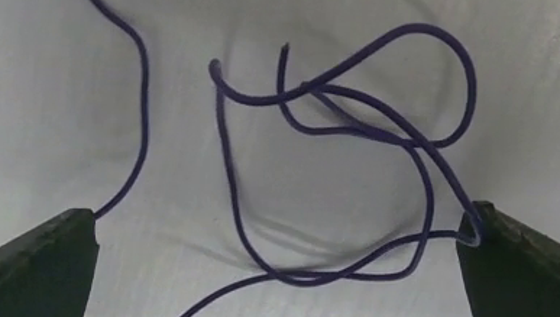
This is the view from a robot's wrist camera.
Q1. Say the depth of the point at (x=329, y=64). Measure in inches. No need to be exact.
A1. 6 inches

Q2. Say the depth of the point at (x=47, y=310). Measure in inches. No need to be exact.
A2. 5 inches

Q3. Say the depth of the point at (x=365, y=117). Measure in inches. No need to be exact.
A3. 6 inches

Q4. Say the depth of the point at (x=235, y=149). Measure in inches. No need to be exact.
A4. 6 inches

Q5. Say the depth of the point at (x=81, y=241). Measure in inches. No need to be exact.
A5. 6 inches

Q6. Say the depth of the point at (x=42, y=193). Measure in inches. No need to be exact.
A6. 7 inches

